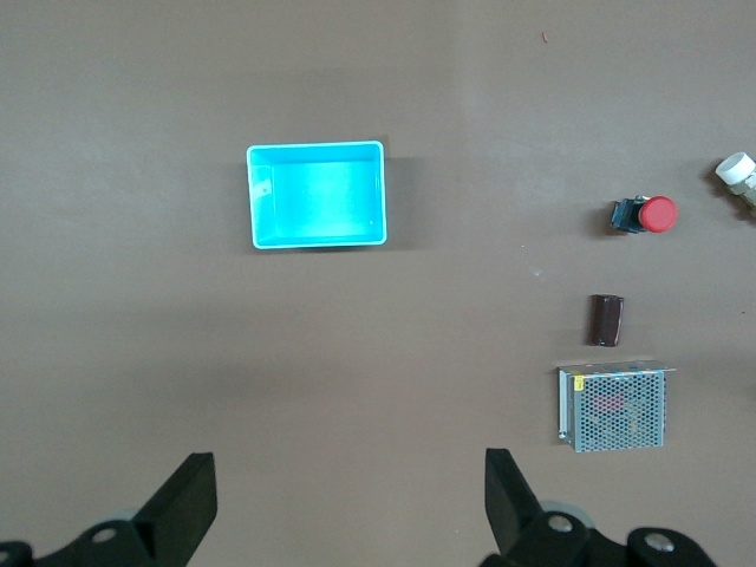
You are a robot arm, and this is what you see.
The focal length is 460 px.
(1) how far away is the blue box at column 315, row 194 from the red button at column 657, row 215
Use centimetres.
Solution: 38.1 centimetres
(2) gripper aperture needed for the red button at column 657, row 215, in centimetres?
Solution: 4.1 centimetres
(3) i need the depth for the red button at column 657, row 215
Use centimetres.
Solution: 48.3 centimetres
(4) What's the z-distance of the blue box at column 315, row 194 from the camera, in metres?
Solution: 0.553 metres
